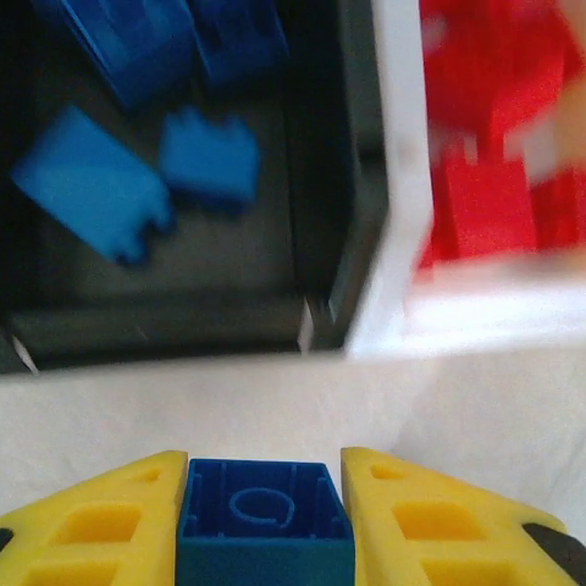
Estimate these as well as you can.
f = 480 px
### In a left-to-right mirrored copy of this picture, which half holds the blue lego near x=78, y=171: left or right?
right

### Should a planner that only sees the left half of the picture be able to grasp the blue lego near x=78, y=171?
yes

